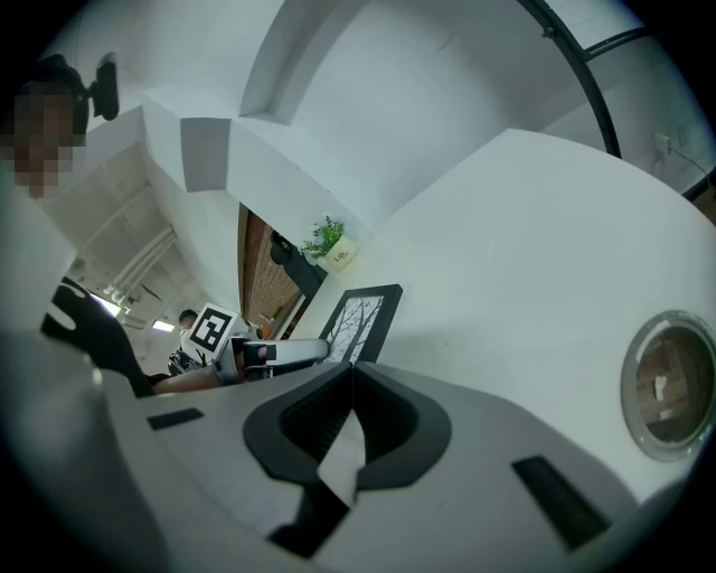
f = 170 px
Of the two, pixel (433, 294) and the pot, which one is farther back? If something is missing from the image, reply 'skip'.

Of pixel (433, 294) and the pot, the one farther from the camera is the pot.

